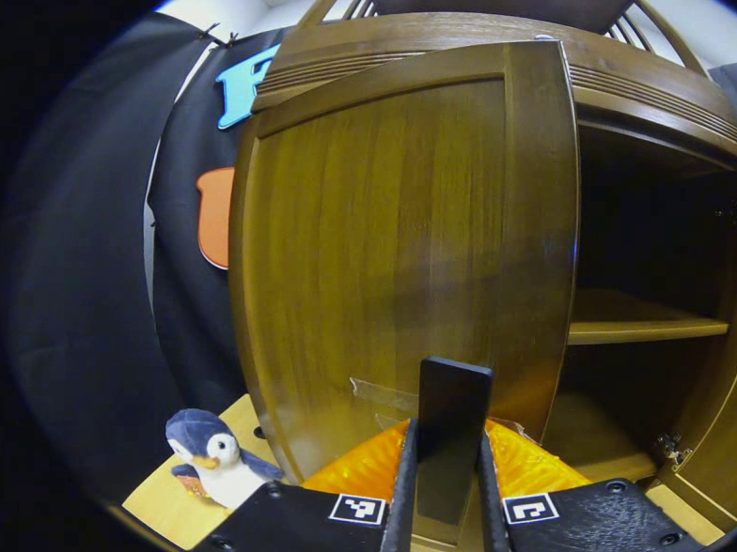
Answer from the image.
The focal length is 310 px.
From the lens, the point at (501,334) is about 12.3 cm away.
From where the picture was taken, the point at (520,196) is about 11.1 cm away.
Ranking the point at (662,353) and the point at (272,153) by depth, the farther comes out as the point at (662,353).
